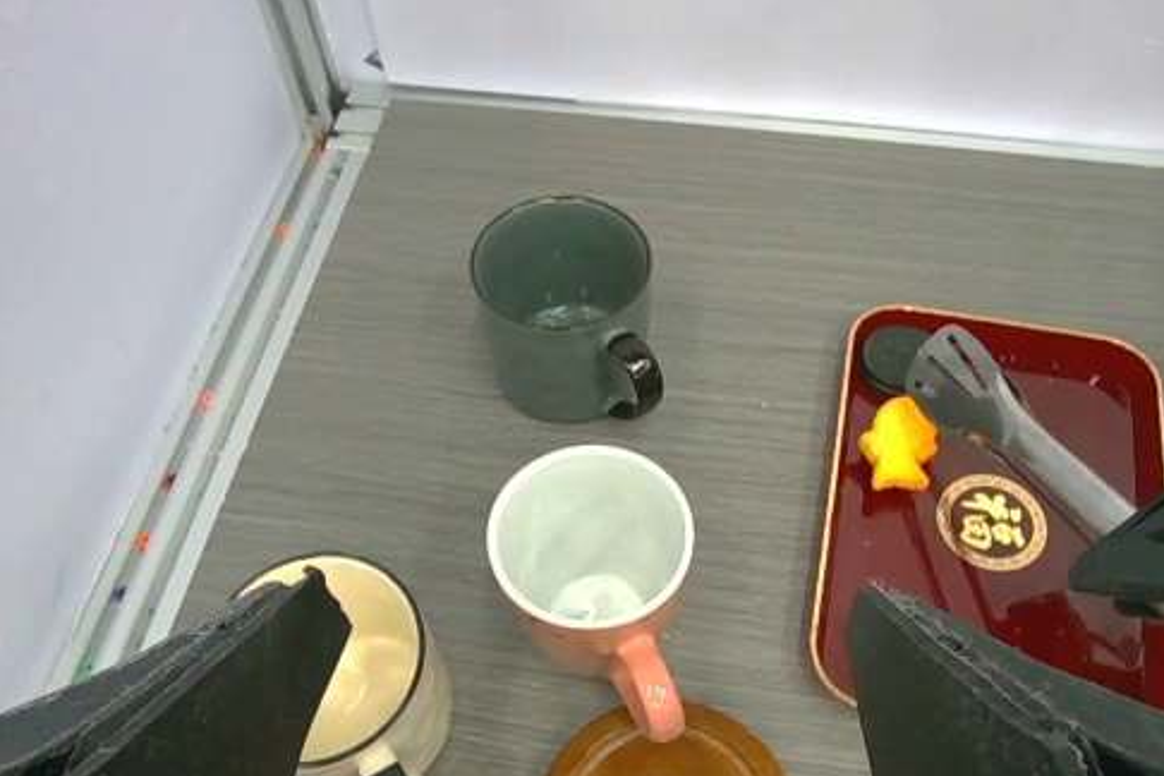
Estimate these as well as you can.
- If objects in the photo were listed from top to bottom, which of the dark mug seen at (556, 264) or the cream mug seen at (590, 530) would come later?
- The cream mug
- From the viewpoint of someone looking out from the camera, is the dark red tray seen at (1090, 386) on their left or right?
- Right
